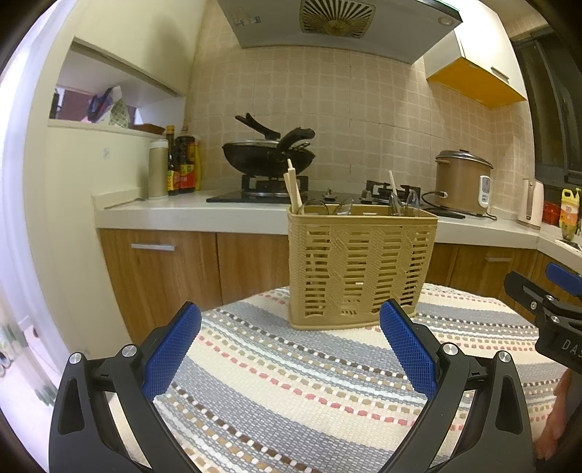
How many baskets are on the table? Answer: Just one
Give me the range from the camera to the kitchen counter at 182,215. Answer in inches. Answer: 17 inches
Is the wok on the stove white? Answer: No, it's black.
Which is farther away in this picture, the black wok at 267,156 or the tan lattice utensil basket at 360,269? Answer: The black wok
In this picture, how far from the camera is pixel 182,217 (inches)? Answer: 17 inches
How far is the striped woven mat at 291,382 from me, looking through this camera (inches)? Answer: 7 inches
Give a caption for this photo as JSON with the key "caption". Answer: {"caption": "A tan basket of utensils on a striped mat in a kitchen, with black and blue gripper fingers in the foreground"}
